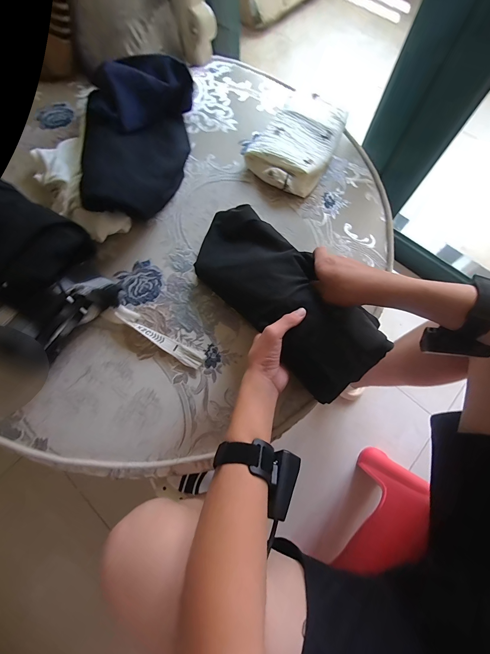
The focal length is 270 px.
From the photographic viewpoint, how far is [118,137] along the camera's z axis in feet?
1.455

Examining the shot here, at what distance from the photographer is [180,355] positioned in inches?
15.91

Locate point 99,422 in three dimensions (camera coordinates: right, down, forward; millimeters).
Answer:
(-204, 134, 386)

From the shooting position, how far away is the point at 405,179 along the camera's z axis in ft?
3.528

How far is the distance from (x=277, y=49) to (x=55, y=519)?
220.7 cm

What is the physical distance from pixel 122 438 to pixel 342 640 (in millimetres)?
344

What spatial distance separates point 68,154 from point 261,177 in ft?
1.140

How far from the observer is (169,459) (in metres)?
0.386

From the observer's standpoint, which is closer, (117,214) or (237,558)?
(237,558)

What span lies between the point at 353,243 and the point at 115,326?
0.418 meters

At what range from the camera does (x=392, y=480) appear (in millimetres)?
570

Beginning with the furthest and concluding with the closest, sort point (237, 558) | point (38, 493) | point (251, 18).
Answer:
1. point (251, 18)
2. point (38, 493)
3. point (237, 558)

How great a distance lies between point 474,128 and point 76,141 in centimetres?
150.9

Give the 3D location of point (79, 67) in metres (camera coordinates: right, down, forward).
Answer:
(-0.366, -0.573, 0.607)

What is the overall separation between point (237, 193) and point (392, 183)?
3.053 ft

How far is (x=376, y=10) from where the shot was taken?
1466mm

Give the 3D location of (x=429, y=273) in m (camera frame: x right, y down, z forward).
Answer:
(0.592, -0.170, 0.882)

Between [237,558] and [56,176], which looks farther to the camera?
[56,176]

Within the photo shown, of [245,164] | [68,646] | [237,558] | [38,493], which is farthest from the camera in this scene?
[38,493]

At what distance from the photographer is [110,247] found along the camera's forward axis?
46.1cm

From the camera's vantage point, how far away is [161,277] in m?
0.446

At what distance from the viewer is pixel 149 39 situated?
58.9 centimetres

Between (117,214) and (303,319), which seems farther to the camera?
(117,214)
